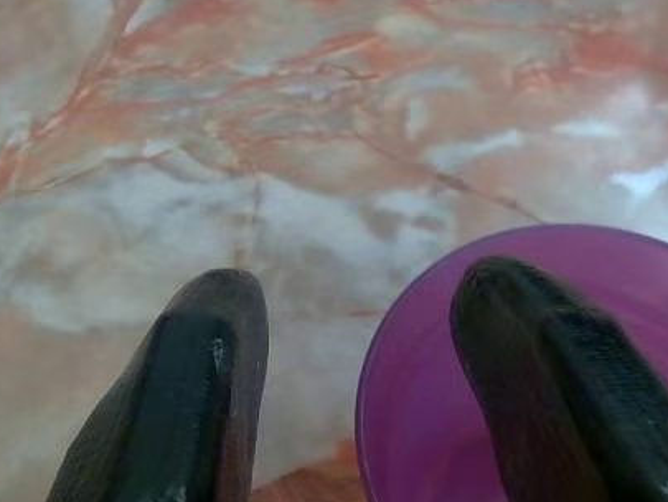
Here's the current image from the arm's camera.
Input: Depth comparison between pixel [571, 326] and pixel [220, 23]: which is farther? Tell me briefly.
Output: Pixel [220, 23] sits farther back.
Input: Pixel [620, 20] is it farther from camera than pixel [327, 415]?
Output: Yes.
Input: Estimate the distance between the camera and pixel [614, 349]. Give it in centimetres. Tell me briefly.
Output: 7.2 centimeters or so.
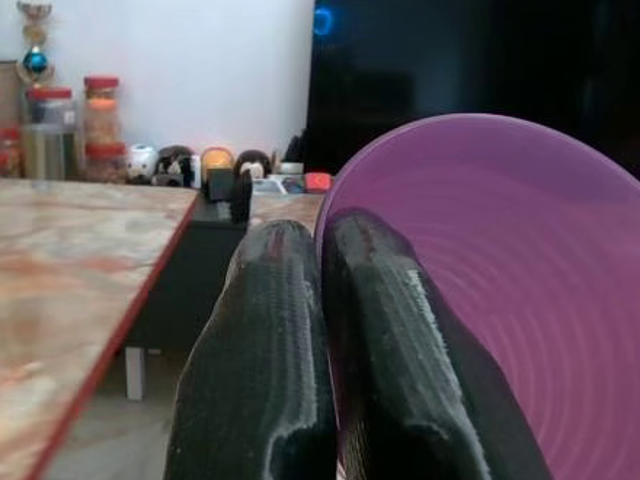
Input: Depth comparison between pixel [600, 434] and pixel [202, 339]: which is farther? Tell me briefly.
Output: Pixel [600, 434] sits farther back.
Input: Pixel [9, 284] is it farther from camera than pixel [216, 336]?
Output: Yes.
Input: Estimate the distance between the camera and pixel [200, 368]. Give it in centimetres. Tell me briefly.
Output: 6.4 centimeters or so.
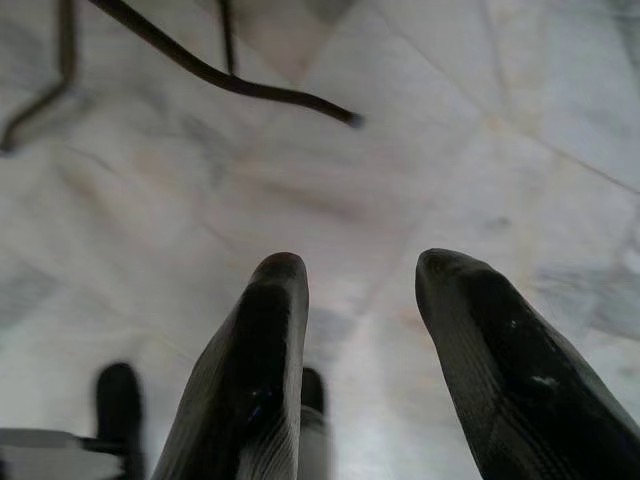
Input: Pixel [556, 43] is it farther from camera than pixel [433, 281]?
Output: Yes.
Input: Estimate the distance between the camera and pixel [366, 92]. Give it in centimetres. Tell me briefly.
Output: 78.8 centimeters or so.
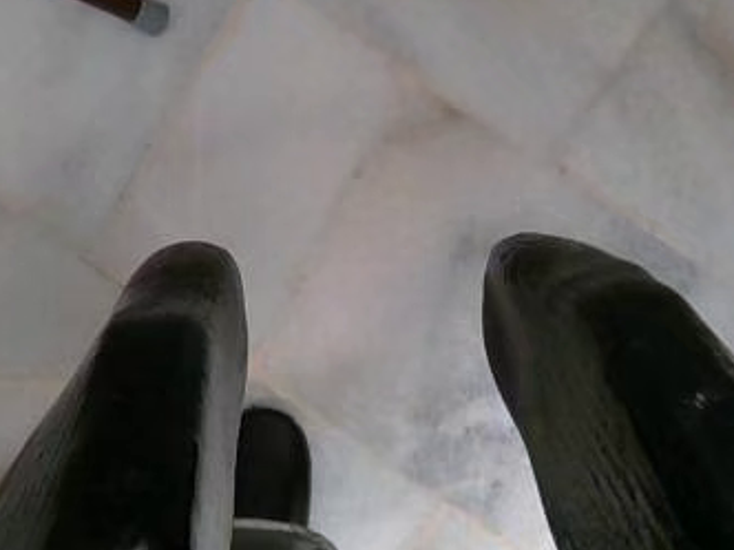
Input: Pixel [257, 51] is it farther from camera than pixel [200, 350]?
Output: Yes.
Input: Estimate the distance between the camera and pixel [622, 288]. Give it in centimetres. Tell me briefly.
Output: 8.0 centimeters or so.
